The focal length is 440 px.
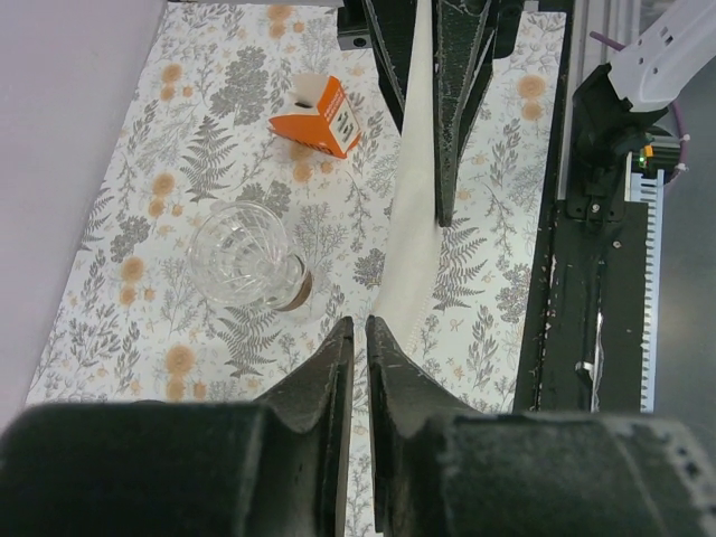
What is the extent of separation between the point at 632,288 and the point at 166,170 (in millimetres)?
714

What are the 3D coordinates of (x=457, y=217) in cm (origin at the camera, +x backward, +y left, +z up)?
(-61.3, -12.9, 7.3)

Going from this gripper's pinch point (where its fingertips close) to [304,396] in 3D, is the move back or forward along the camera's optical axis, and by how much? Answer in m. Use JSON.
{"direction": "back", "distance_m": 0.068}

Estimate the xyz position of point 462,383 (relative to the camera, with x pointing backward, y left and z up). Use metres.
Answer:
(-0.559, -0.125, -0.145)

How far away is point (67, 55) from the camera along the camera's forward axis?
0.664 metres

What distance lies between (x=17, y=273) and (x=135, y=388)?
24.1 cm

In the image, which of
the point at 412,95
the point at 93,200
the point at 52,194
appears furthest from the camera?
the point at 93,200

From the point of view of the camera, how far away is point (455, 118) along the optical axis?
0.156 meters

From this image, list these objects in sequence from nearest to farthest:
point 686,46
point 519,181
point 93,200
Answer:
point 686,46
point 519,181
point 93,200

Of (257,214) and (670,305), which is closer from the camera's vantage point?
(257,214)

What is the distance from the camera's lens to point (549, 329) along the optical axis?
553 millimetres

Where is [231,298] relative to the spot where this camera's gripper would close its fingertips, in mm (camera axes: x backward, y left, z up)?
(-272, 127, -8)

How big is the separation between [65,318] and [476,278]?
638 mm

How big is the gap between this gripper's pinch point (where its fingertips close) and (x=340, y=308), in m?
0.466

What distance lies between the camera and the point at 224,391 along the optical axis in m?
0.615

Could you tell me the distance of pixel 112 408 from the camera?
0.111 feet

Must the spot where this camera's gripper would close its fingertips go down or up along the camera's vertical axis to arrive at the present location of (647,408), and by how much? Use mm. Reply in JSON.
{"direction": "down", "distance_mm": 144}

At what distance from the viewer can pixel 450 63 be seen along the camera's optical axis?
0.147m

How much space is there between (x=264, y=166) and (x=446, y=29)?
0.585 m

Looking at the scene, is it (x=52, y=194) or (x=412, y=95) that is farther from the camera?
(x=52, y=194)

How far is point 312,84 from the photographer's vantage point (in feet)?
1.924

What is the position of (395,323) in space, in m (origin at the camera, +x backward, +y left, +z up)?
(-0.165, -0.012, -0.020)

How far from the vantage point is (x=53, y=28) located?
25.10 inches

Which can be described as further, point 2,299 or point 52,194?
point 52,194

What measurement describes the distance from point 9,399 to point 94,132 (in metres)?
0.439

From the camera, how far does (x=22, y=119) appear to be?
2.013ft

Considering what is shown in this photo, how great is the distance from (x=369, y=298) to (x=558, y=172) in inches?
12.28
